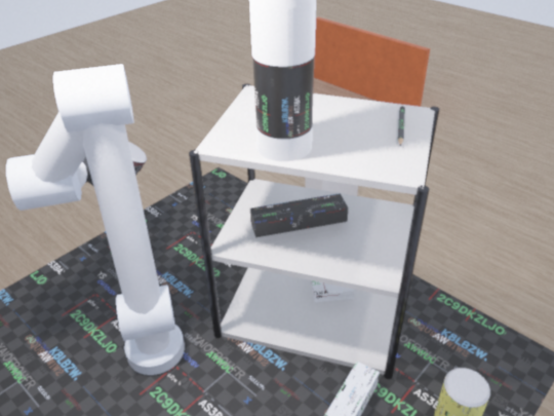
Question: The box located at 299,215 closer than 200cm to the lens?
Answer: yes

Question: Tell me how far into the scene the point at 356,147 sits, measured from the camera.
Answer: 84.6cm

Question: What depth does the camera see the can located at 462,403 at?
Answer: 87.3cm

